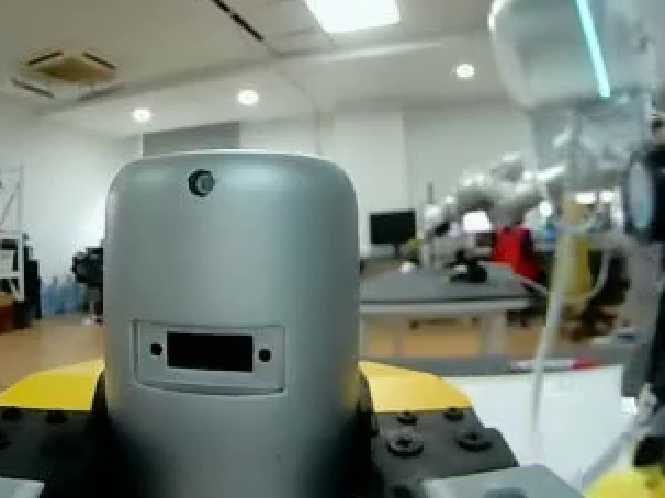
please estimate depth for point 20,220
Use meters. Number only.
4.114

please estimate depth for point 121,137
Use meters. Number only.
5.488

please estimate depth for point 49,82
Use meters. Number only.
3.778

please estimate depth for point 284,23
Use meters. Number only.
3.315

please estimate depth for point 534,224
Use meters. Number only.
4.185

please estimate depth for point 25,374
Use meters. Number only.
2.582

